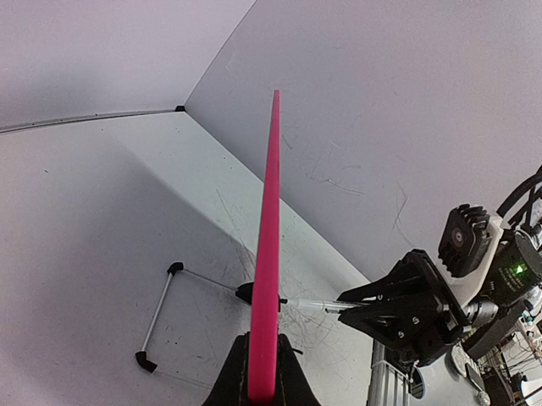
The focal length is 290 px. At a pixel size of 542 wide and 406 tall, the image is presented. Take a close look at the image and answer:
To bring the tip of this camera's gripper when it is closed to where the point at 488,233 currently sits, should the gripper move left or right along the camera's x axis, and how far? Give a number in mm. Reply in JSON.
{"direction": "right", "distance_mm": 166}

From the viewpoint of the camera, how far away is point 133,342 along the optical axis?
0.849 feet

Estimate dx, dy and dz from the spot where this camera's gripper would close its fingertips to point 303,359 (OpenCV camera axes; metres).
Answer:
(0.059, 0.189, 0.288)

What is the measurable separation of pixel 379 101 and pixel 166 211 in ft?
1.712

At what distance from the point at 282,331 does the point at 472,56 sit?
2.330ft

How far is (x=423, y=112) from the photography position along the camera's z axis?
0.582 meters

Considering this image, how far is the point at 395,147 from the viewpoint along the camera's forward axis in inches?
24.74

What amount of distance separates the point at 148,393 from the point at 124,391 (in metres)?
0.025

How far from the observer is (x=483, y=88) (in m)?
0.507

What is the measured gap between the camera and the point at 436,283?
21.6 cm

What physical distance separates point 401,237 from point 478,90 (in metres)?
0.416

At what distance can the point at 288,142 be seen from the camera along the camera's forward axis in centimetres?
71.3

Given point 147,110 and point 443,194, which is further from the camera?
point 147,110

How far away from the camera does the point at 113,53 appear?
439mm

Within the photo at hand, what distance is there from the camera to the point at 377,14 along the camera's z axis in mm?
550

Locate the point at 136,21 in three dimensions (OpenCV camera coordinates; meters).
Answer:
(-0.231, -0.320, 0.422)

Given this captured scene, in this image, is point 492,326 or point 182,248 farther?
point 492,326

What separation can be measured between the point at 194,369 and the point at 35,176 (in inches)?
12.87

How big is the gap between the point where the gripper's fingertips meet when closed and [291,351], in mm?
17

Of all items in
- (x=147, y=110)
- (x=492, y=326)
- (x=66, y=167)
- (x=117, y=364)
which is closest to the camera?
(x=117, y=364)

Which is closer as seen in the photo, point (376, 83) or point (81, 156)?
point (81, 156)

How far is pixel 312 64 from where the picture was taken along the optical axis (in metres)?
0.641

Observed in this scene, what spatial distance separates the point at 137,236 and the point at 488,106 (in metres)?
0.768

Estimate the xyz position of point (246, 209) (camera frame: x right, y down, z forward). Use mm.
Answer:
(-36, 24, 592)

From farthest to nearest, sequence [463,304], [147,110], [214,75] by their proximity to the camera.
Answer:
[214,75] → [147,110] → [463,304]

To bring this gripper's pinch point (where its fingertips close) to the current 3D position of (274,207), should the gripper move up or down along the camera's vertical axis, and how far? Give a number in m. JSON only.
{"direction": "up", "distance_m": 0.048}

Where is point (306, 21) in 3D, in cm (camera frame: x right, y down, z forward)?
(10.4, -43.3, 61.3)
